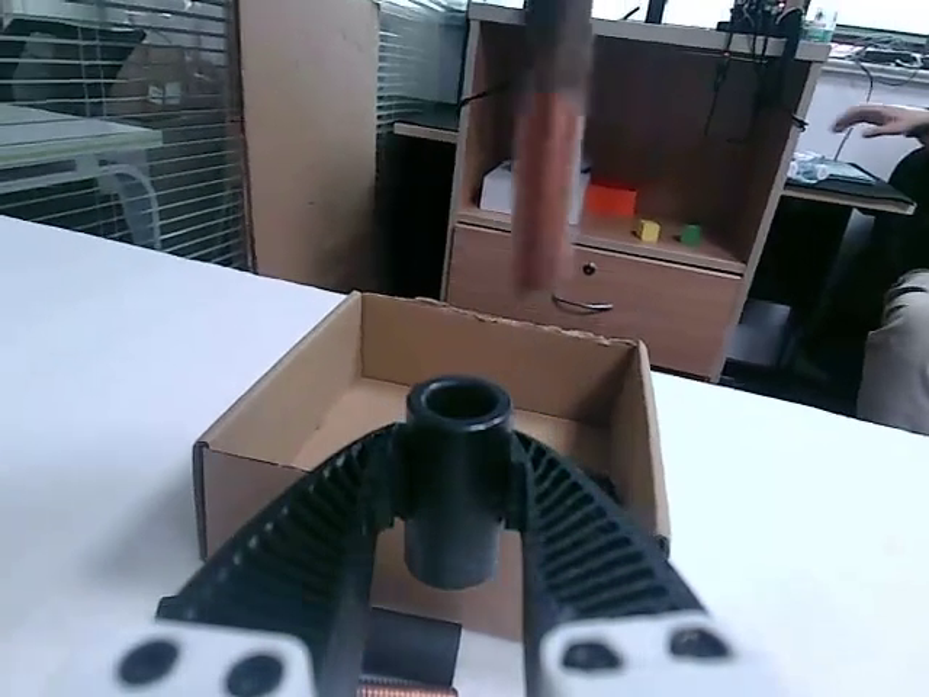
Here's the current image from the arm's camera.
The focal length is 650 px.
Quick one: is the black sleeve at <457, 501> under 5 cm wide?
Yes.
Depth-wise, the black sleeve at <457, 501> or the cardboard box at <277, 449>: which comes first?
The black sleeve.
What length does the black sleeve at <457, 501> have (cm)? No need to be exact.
Approximately 4 cm.
